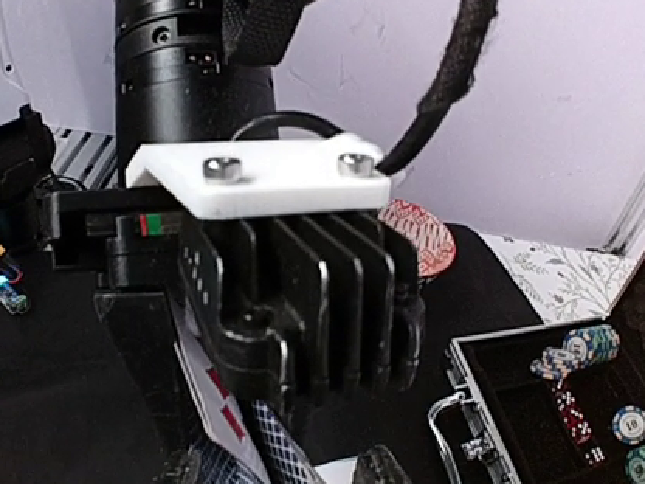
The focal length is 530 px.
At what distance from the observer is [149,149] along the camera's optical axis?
11.3 cm

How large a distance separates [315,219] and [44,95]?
64.9 centimetres

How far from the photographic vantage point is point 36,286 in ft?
1.40

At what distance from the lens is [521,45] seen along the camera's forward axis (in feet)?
1.81

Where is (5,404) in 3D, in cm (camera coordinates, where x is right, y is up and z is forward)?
(-23.0, -12.5, 33.0)

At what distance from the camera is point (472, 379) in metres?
0.43

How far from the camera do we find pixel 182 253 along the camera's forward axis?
0.10 metres

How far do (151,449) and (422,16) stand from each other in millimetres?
497

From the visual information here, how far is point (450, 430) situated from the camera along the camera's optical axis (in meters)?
0.42

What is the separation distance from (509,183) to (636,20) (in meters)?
0.27

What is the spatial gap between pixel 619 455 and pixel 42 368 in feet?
1.64

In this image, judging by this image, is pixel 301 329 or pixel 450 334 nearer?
pixel 301 329

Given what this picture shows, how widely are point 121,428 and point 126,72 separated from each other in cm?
29.1

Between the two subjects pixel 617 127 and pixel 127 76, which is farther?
pixel 617 127

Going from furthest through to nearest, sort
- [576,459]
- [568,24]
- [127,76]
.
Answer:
[568,24] > [576,459] > [127,76]

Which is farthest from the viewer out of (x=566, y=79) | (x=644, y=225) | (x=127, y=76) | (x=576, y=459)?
(x=644, y=225)

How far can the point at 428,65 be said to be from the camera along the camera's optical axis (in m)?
0.57

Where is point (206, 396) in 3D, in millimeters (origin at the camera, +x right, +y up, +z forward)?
(-31, -42, 137)

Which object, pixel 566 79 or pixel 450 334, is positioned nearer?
pixel 450 334

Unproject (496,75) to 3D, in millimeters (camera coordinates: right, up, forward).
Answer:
(208, 191, 577)

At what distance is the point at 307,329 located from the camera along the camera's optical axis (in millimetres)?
74

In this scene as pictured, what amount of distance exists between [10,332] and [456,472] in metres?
0.38

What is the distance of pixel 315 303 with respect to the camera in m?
0.07
